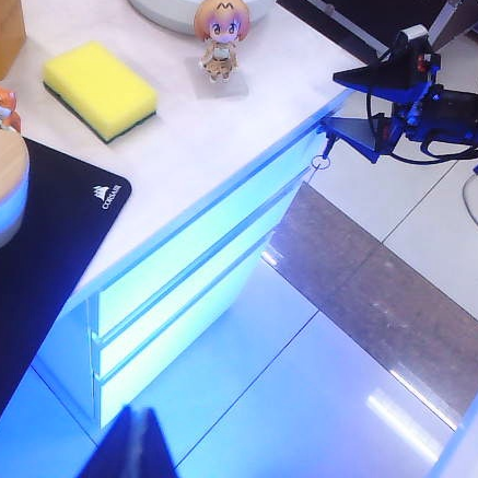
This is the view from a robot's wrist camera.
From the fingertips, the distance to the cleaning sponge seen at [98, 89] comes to 43.0cm.
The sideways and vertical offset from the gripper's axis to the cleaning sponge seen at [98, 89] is 8.0cm left and 4.7cm down.
